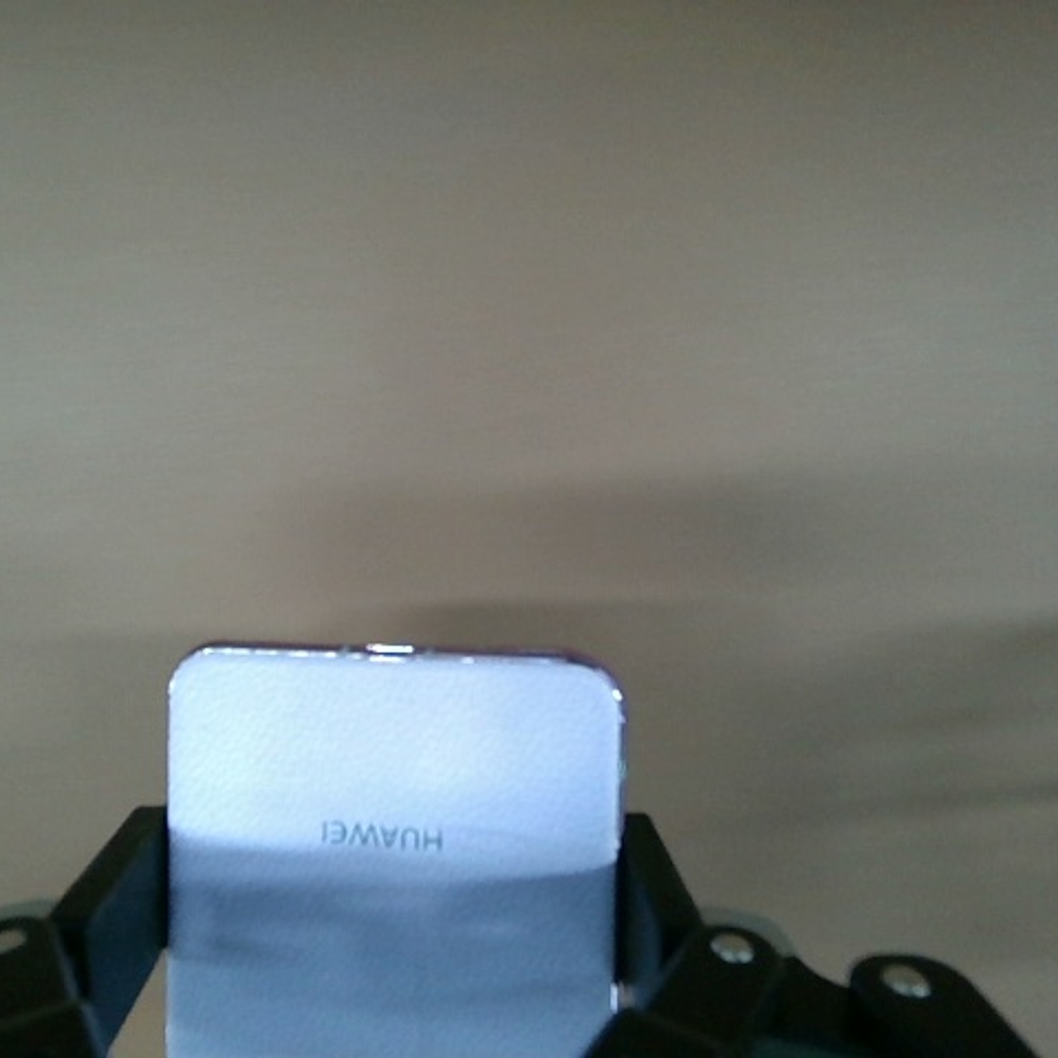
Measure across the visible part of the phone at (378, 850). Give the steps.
Physical size: about 7.1 cm
Edges: (170, 850), (616, 850)
Size in the image = 616 - 170 = 446 px
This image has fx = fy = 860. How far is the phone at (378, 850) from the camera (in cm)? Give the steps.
Depth = focal length * physical size / size in the image = 860 * 7.1 / 446 = 13.7 cm
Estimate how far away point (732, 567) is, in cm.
23.1
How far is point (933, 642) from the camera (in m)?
0.235
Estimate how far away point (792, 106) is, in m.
0.222
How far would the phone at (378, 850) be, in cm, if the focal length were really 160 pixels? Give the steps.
Depth = focal length * physical size / size in the image = 160 * 7.1 / 446 = 2.5 cm
